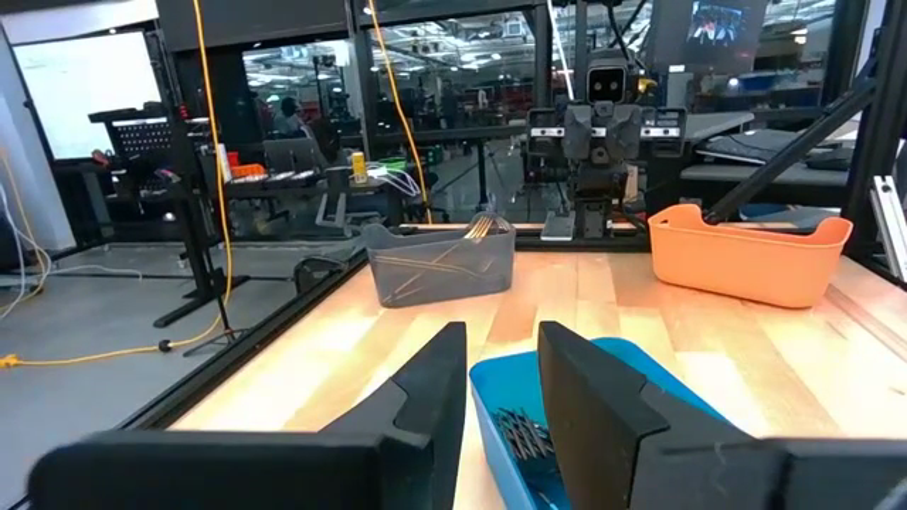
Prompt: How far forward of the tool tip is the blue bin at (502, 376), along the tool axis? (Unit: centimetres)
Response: 18.6 cm

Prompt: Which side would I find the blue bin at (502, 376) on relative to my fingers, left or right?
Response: right

